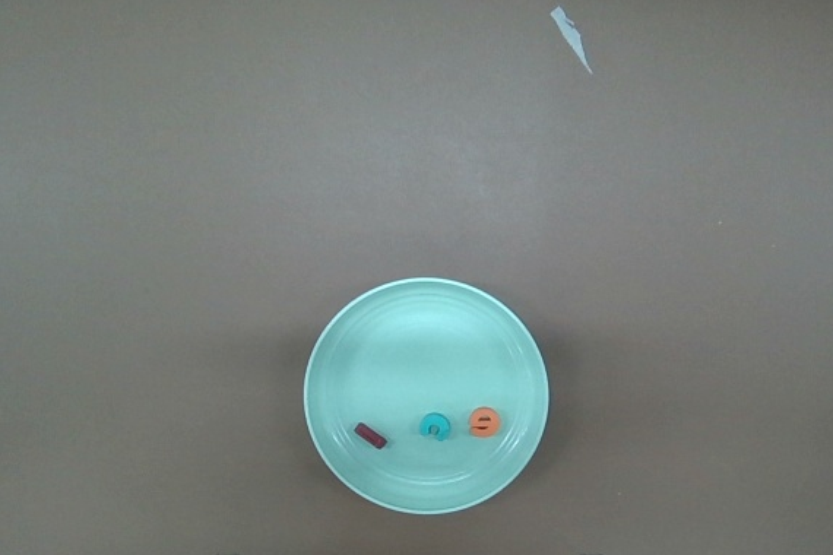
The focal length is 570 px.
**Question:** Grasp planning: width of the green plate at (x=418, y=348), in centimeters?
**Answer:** about 19.6 centimeters

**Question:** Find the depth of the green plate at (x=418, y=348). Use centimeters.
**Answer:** about 47.0 centimeters

